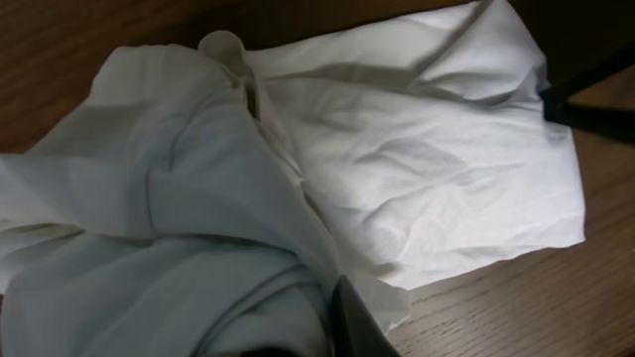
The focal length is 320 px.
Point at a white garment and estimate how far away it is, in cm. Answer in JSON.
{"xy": [429, 157], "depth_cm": 20.2}
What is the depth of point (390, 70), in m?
0.22
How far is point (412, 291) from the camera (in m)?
0.24
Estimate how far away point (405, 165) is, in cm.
20.0
